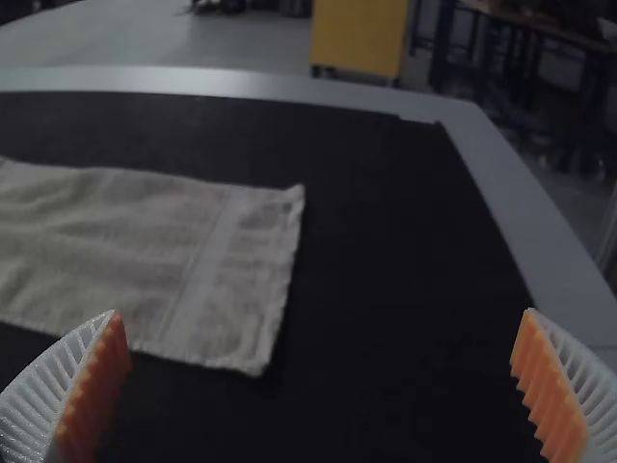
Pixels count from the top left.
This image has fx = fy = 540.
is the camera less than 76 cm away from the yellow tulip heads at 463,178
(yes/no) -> Not in the image
I want to know how far pixel 311,380 is from the camera. (Unit: cm) Digits only. -> 35.3
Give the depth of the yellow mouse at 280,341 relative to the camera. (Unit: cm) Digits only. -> Yellow mouse not visible
